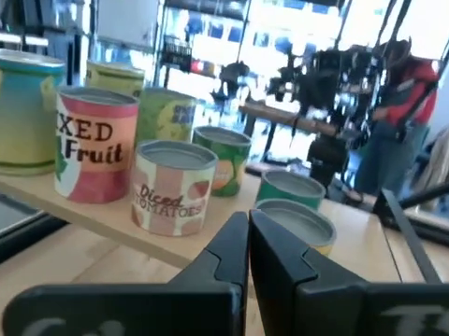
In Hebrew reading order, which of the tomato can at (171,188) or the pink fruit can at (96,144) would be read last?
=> the pink fruit can
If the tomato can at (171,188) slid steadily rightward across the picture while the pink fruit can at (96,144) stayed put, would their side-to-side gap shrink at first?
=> no
